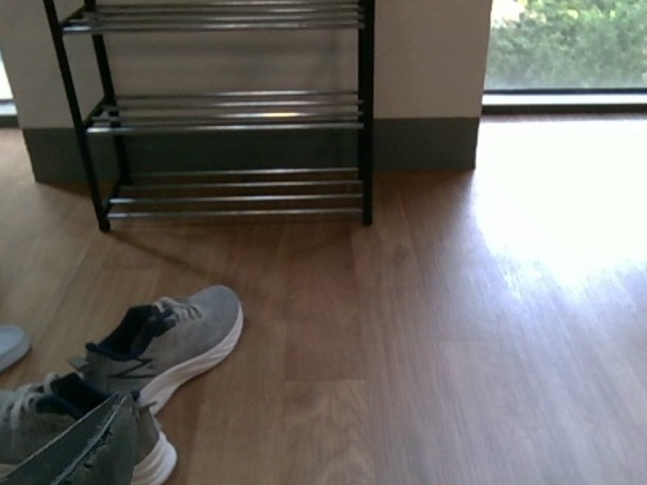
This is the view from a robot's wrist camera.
Q1. Compute the depth of point 385,177 in camera coordinates. A rough figure will do.
A1. 129 centimeters

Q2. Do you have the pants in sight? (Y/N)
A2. N

Q3. More than 160 centimeters between the camera and point 371,10? (Y/N)
A3. N

